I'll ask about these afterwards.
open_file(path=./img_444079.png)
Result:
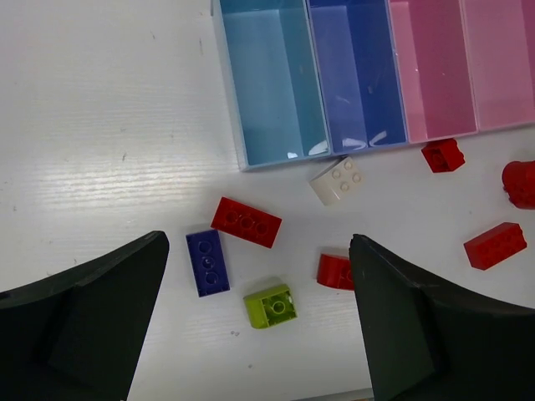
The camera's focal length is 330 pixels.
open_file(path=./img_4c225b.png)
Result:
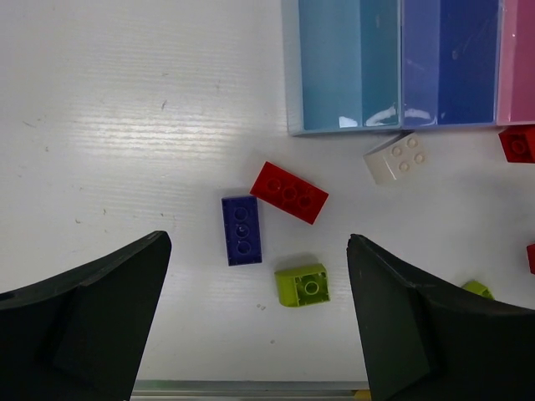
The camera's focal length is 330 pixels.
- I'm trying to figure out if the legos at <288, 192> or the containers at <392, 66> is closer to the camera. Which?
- the containers
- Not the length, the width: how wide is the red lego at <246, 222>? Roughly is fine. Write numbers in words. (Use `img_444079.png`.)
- three centimetres
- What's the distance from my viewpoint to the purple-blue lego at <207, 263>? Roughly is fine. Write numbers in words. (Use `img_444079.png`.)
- thirty-three centimetres
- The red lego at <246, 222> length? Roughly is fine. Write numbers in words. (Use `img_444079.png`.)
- six centimetres
